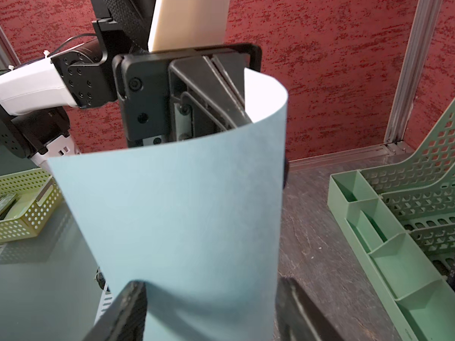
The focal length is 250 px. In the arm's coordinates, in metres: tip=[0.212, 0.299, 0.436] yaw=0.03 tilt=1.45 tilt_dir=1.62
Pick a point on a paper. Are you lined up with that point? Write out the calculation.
Paper: at (175, 208)
Going straight down, the gripper lands at: (209, 294)
Error right in the picture ≈ -0.005 m
Error up in the picture ≈ 0.004 m
Picture right, in the arm's axes = (cos(yaw), sin(yaw)) = (cos(0.03), sin(0.03)) = (1.000, 0.030)
Picture up, in the arm's axes = (-sin(yaw), cos(yaw)) = (-0.030, 1.000)
Move = error right * picture right + error up * picture up = -0.005 * (1.000, 0.030) + 0.004 * (-0.030, 1.000) = (-0.005, 0.004) m
Goal = tip + move = (0.212, 0.299) + (-0.005, 0.004) = (0.207, 0.303) m
Distance to move = sqrt((-0.005)^2 + 0.004^2) = 0.006 m
Lined up (within 0.02 m)? 0.006 < 0.02, so yes
